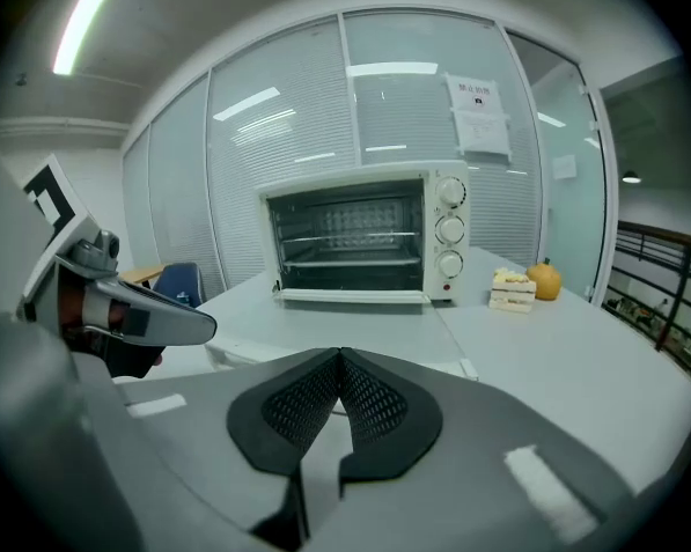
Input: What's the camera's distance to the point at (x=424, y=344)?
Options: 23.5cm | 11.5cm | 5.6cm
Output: 23.5cm
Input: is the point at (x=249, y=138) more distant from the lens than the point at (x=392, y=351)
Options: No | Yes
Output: Yes
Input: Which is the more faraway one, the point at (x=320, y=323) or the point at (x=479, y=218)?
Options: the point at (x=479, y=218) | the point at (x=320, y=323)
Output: the point at (x=479, y=218)
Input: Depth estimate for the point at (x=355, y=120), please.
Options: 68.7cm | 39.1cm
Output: 68.7cm
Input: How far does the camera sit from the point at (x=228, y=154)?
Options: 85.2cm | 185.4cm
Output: 85.2cm
